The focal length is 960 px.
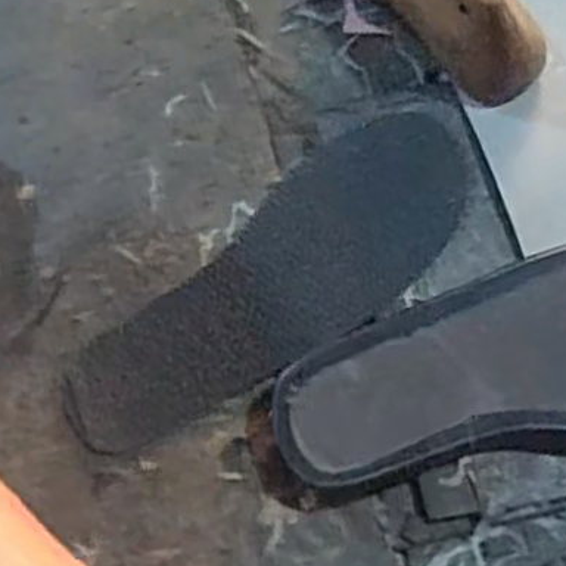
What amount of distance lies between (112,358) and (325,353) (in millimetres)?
128

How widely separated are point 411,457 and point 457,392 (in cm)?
3.8

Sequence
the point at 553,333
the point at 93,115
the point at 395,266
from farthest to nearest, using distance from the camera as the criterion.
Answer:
the point at 93,115 > the point at 395,266 > the point at 553,333

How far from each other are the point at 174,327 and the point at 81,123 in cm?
14.5

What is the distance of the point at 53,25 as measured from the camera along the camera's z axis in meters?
0.617

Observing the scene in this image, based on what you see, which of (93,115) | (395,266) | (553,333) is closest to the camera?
(553,333)

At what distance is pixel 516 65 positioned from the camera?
507mm

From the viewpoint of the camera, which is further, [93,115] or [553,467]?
[93,115]

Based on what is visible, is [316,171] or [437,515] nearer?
[437,515]

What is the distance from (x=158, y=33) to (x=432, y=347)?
0.900 ft

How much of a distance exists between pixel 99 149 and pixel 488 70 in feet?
0.783

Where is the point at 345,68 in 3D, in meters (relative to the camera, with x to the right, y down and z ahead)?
(0.039, -0.135, 0.591)

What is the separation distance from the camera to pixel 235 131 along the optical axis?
22.85 inches

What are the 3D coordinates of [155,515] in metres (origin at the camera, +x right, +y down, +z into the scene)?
(-0.065, 0.118, 0.523)

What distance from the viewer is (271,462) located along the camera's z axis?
1.694ft

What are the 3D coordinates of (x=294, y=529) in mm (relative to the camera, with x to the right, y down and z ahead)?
(6, 123, 507)

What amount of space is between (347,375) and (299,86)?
0.653 ft

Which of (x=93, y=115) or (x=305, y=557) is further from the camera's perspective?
(x=93, y=115)

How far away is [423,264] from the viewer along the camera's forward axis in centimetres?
52.7

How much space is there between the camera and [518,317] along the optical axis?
0.480m

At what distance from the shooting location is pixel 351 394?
1.600 ft

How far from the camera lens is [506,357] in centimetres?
47.6

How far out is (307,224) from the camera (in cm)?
54.5
